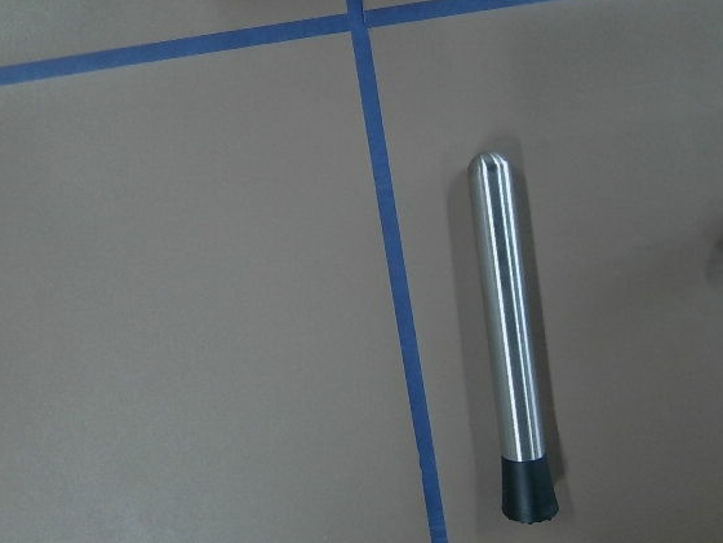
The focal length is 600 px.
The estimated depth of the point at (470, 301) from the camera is 0.350 m.
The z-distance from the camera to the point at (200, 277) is 0.346 m.
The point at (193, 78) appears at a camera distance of 0.335 m.
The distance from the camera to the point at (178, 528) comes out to 0.362 m.
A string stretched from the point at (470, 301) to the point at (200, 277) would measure 0.157 m.
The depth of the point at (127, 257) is 0.344 m.
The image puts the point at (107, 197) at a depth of 0.341 m.
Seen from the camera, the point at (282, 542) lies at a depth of 0.364 m.
